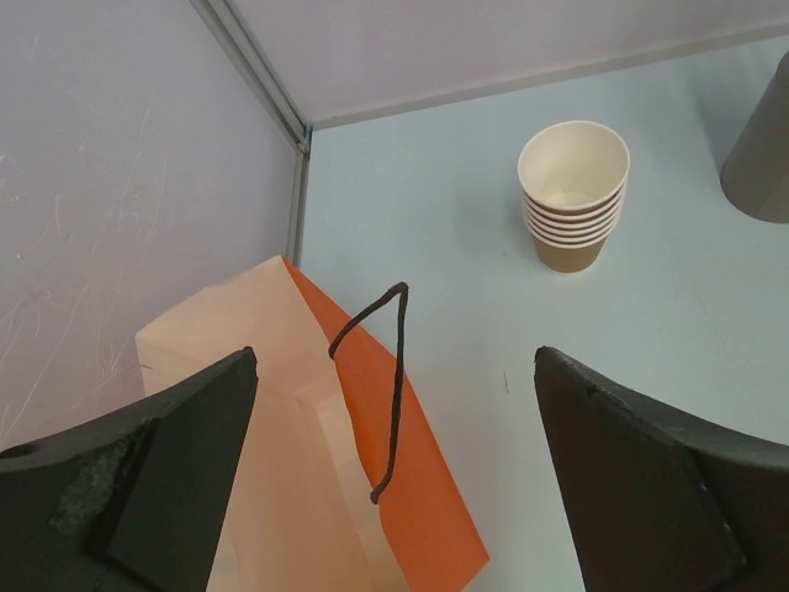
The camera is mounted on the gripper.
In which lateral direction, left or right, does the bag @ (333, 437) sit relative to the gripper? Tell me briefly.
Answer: Left, I think.
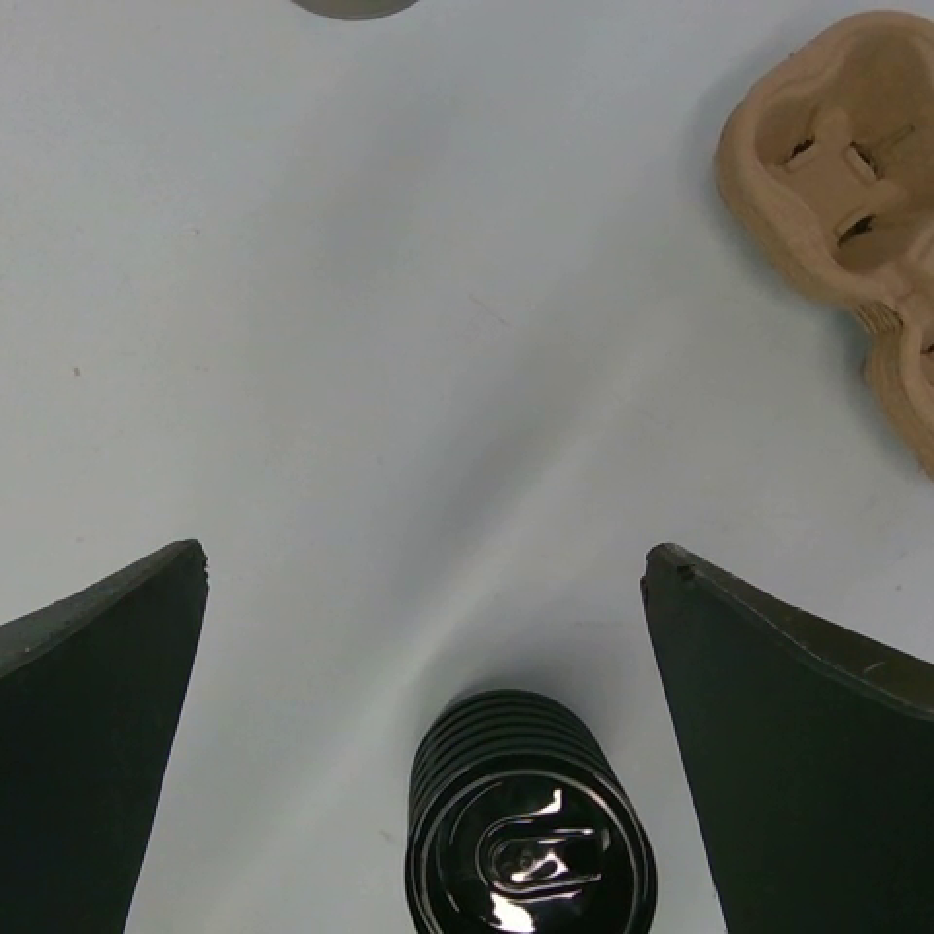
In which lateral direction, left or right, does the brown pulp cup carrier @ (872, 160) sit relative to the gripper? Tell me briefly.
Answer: Right, I think.
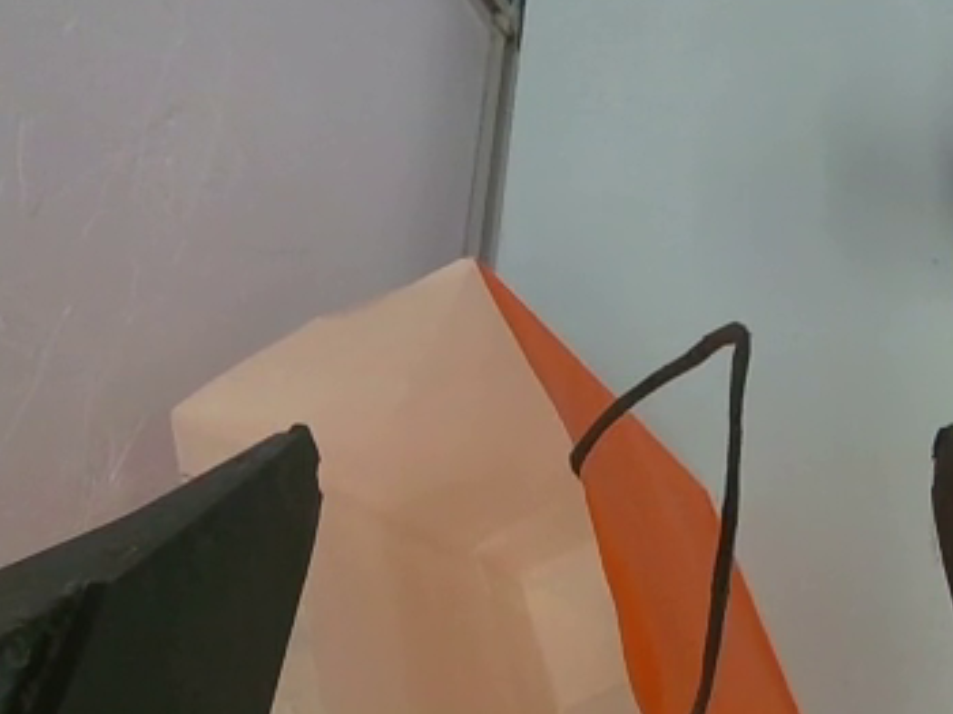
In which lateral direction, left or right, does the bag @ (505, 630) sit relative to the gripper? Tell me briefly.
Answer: Left, I think.
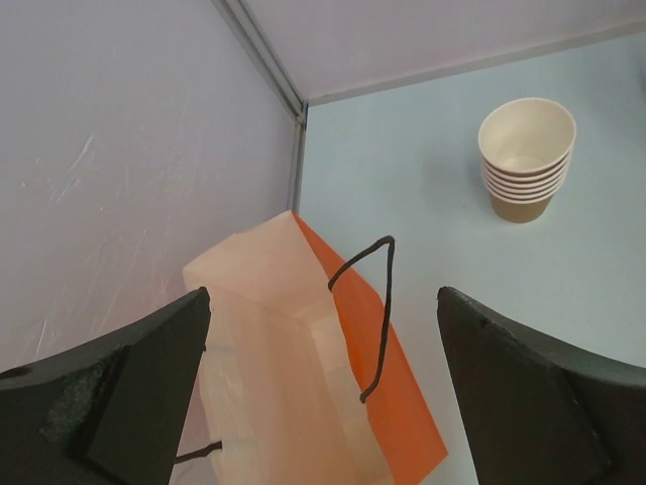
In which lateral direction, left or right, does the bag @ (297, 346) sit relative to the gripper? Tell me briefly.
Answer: Left, I think.
